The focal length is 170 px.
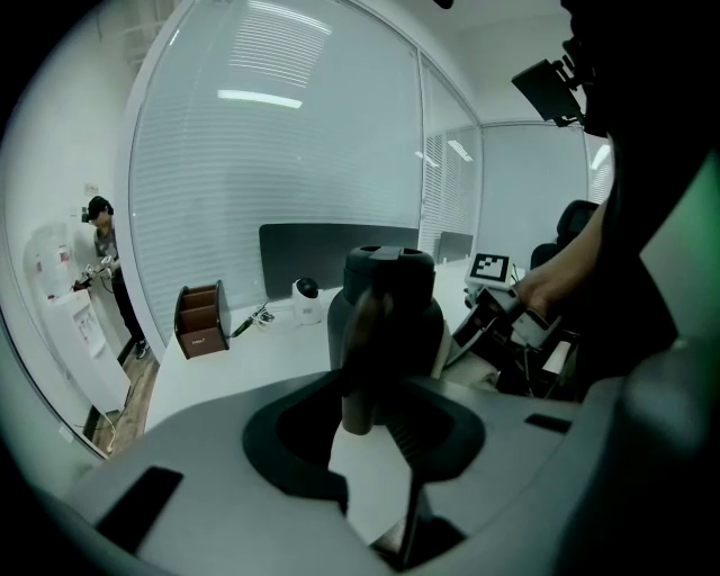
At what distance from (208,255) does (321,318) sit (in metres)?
0.40

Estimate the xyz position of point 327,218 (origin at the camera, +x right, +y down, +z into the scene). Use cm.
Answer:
(-12.4, -26.9, 61.8)

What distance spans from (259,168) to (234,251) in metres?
0.27

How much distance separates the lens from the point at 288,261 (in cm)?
52.7

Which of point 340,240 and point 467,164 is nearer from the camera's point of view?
point 340,240

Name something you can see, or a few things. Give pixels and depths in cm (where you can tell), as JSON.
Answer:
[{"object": "handle", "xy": [357, 371], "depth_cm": 8.9}, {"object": "kettle", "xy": [393, 309]}]

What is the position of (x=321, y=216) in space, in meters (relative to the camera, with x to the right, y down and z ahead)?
(-0.147, -0.271, 0.599)

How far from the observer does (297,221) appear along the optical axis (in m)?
0.55

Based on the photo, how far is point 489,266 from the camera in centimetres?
21.2

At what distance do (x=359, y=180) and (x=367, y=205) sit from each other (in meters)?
0.11

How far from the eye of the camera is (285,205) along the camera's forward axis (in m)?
0.51

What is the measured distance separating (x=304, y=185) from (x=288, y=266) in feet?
0.95

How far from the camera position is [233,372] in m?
0.26

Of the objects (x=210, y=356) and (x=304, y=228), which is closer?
(x=210, y=356)

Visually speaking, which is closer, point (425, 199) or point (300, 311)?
point (300, 311)

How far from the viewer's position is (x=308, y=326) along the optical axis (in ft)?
1.39

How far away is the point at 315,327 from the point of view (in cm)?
41.8

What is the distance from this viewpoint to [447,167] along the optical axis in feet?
3.30
